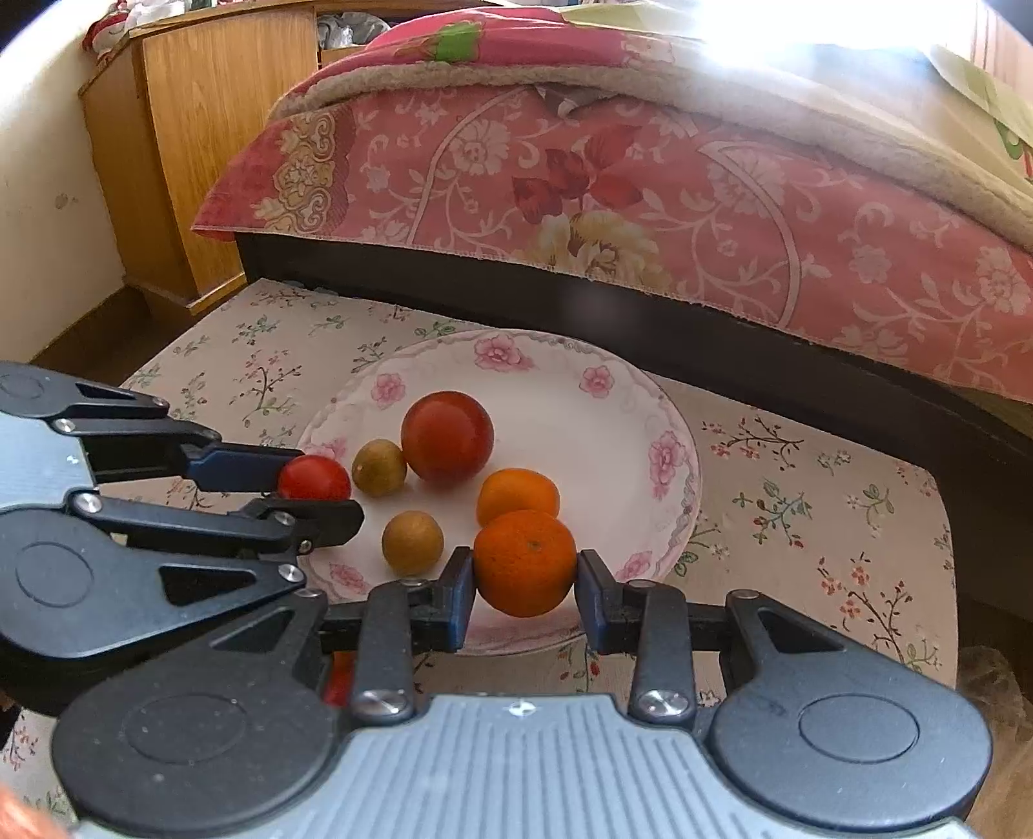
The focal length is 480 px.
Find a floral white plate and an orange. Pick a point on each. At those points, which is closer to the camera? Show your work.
Floral white plate: pixel (575, 415), depth ≈ 24.8 cm
Orange: pixel (525, 554), depth ≈ 13.2 cm
Comparison: 13.2 < 24.8
Closer: orange
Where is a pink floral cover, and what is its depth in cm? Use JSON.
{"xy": [773, 231], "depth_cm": 20.8}
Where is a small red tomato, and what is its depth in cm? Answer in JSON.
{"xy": [310, 476], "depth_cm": 16.5}
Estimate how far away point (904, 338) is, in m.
0.190
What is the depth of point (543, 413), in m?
0.252
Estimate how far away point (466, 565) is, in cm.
12.6
